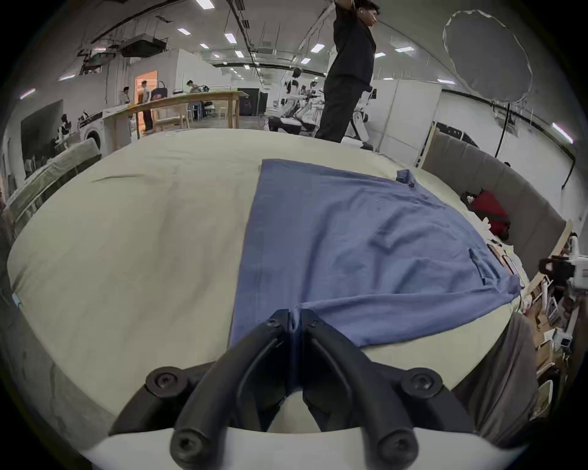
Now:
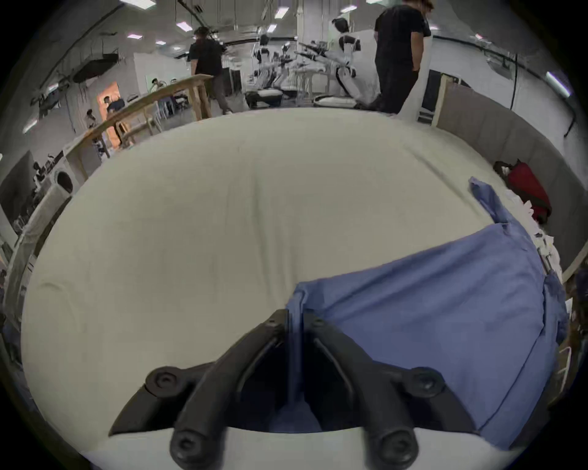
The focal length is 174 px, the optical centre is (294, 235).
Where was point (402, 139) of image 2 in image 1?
[378, 168]
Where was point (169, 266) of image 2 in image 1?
[253, 177]
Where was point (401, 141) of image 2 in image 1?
[377, 168]
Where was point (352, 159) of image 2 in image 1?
[338, 168]
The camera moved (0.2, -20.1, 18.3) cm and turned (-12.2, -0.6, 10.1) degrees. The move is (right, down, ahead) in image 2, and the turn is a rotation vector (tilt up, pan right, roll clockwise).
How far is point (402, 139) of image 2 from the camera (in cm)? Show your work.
Match in image 1: (378, 168)
Lens distortion: too large to triangulate
Estimated depth: about 35.2 cm
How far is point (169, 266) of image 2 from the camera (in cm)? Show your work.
Match in image 1: (253, 177)
Lens distortion: too large to triangulate
Estimated depth: about 12.6 cm
